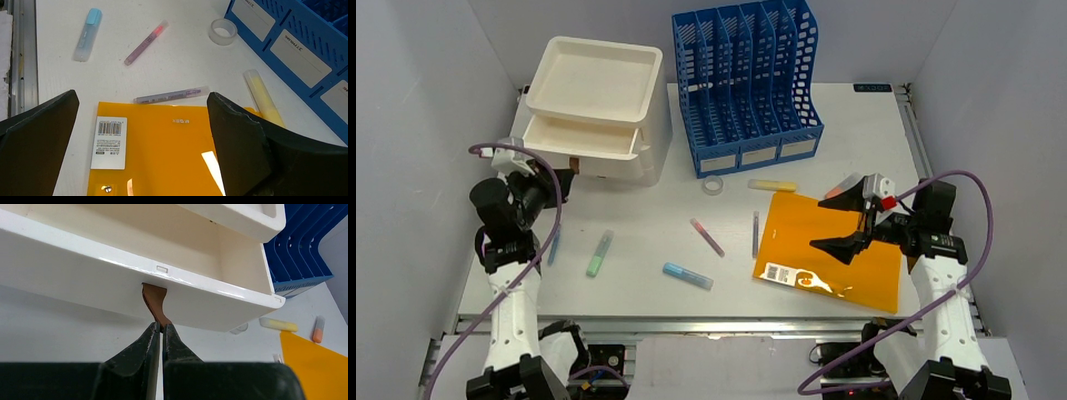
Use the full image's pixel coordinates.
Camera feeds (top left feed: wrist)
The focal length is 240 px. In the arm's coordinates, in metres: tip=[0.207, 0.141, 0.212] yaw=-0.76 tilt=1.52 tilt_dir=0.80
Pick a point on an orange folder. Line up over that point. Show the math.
Orange folder: pixel (158, 166)
Spot straight below the gripper: (135, 173)
Offset right in the image ≈ 0.030 m
Offset up in the image ≈ 0.009 m
Image right, in the arm's axes = (cos(yaw), sin(yaw)) = (cos(-0.76), sin(-0.76)) = (0.725, -0.689)
Image up, in the arm's axes = (-sin(yaw), cos(yaw)) = (0.689, 0.725)
Move = offset right · image right + offset up · image up = 0.030 · (0.725, -0.689) + 0.009 · (0.689, 0.725) = (0.028, -0.014) m
New position = tip + move = (0.207, 0.141) + (0.028, -0.014) = (0.235, 0.127) m
Length of the move = √(0.028² + (-0.014)²) = 0.031 m
Lined up before moving (within 0.02 m)? 0.031 ≥ 0.02, so no
